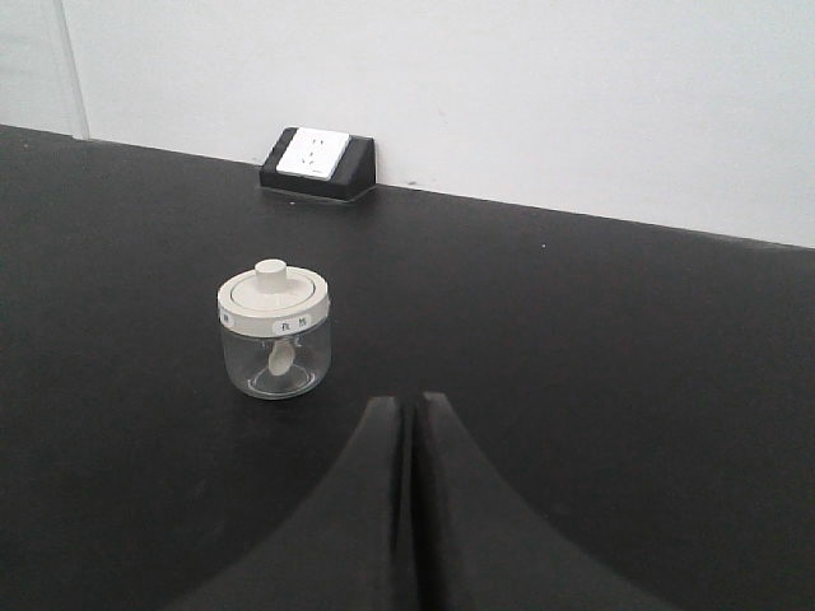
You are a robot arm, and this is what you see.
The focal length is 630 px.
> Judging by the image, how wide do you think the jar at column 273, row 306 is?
About 3.0 in across.
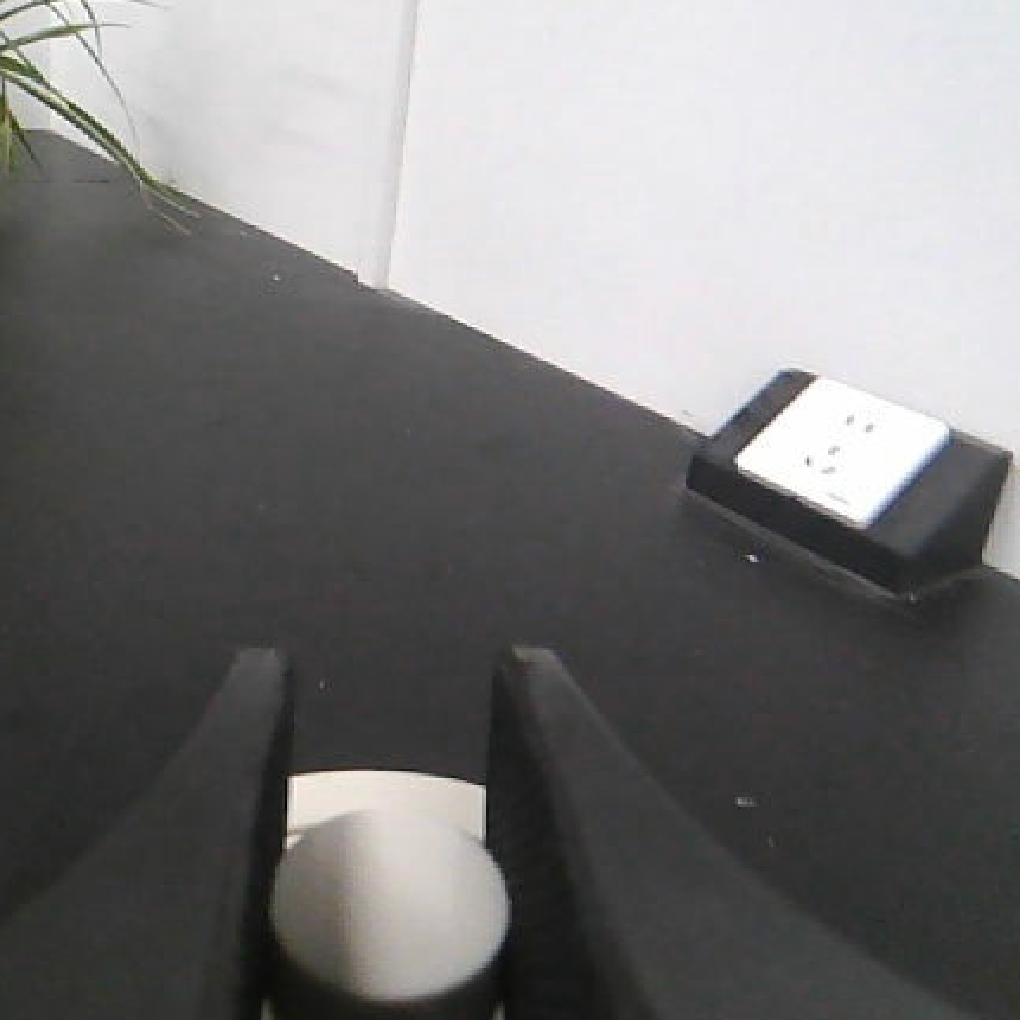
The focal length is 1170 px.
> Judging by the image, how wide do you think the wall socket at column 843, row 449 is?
About 3.4 in across.
